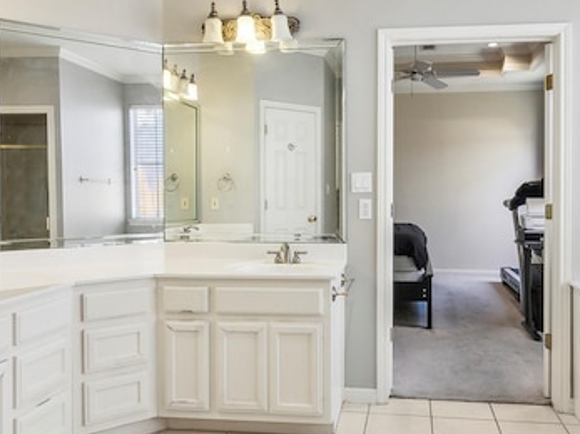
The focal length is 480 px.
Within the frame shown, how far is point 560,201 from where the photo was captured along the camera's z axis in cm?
252

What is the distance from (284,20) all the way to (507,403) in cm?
255

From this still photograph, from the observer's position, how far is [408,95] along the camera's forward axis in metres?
6.54

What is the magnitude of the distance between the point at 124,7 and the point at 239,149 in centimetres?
106

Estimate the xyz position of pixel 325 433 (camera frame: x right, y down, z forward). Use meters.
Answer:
(0.19, 1.07, 2.44)

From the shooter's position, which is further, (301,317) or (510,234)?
(510,234)

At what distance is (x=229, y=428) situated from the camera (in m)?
2.54

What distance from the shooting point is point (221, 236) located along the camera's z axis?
2.98 meters

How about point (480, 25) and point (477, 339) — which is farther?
point (477, 339)

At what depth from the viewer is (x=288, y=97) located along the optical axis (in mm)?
2895

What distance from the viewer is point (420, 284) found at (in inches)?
169

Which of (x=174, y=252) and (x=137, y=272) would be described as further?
(x=174, y=252)

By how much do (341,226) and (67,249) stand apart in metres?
1.52

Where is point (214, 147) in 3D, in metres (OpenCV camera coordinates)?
(-0.44, -0.42, 2.96)

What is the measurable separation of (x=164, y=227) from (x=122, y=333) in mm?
750

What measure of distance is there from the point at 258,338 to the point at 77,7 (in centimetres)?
209

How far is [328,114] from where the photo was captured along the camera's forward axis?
282 cm

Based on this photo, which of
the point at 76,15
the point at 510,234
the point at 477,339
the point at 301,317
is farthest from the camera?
the point at 510,234

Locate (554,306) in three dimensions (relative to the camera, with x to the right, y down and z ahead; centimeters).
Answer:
(149, 50, 260)

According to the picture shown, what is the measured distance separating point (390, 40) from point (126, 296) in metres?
1.95

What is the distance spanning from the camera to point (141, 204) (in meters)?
2.97

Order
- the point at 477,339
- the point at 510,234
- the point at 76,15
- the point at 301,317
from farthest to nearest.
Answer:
the point at 510,234, the point at 477,339, the point at 76,15, the point at 301,317

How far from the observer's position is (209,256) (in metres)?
3.00
